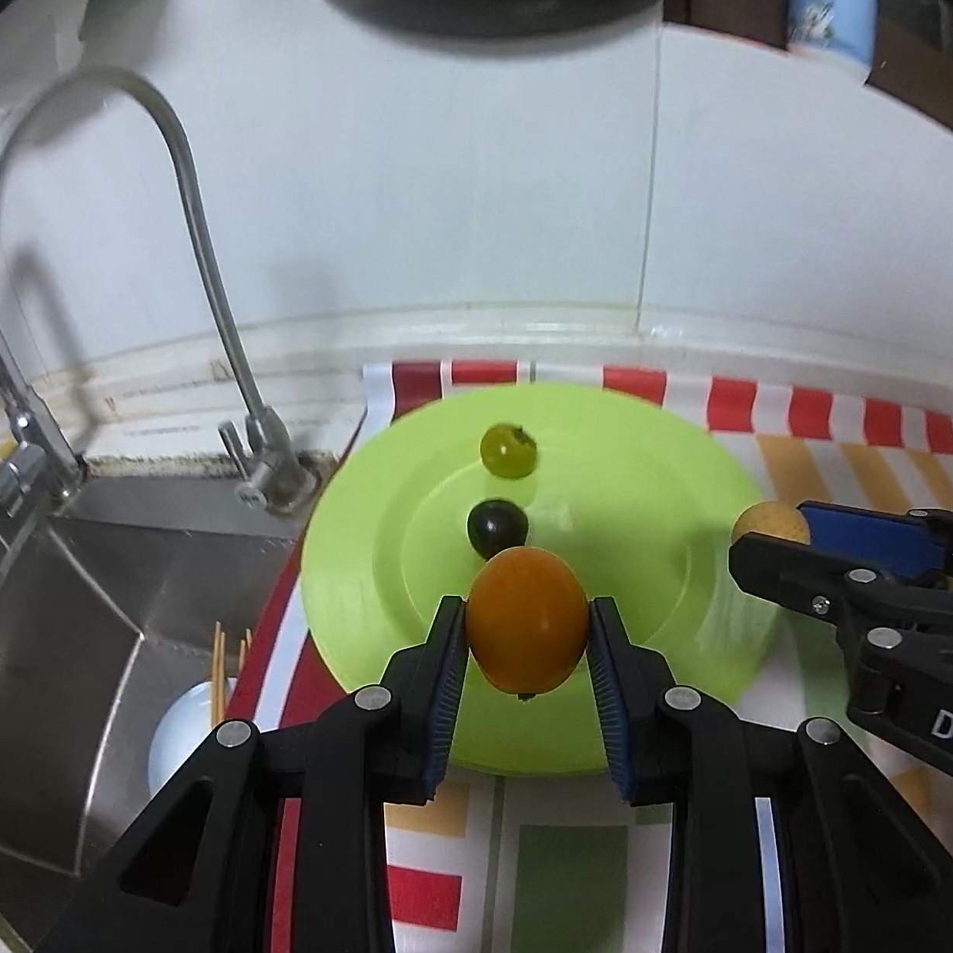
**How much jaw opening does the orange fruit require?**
Close to 2.9 cm.

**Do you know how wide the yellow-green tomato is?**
About 3.0 cm, judging by the image.

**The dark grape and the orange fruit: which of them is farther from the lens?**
That's the dark grape.

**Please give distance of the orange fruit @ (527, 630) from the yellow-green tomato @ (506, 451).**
14.3 cm

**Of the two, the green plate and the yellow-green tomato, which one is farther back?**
the yellow-green tomato

